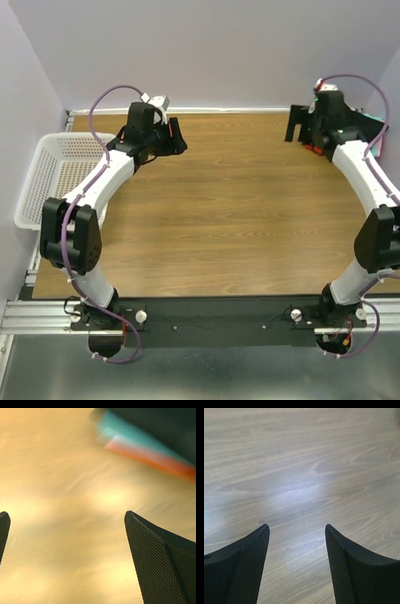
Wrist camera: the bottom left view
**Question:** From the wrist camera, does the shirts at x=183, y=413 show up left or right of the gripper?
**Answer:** Going by the photo, right.

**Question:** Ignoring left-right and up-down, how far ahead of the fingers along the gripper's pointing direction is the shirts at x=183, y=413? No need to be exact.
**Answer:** Roughly 6 in ahead of the tips.

